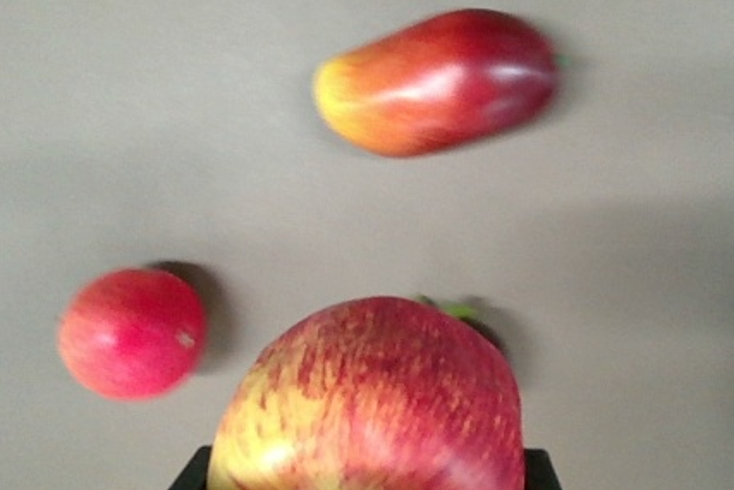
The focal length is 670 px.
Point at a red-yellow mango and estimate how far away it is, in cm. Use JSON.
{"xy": [437, 83], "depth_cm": 30.8}
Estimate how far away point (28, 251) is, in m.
0.434
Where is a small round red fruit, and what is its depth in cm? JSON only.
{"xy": [131, 330], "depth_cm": 35.9}
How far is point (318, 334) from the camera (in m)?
0.142
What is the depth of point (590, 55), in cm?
34.5
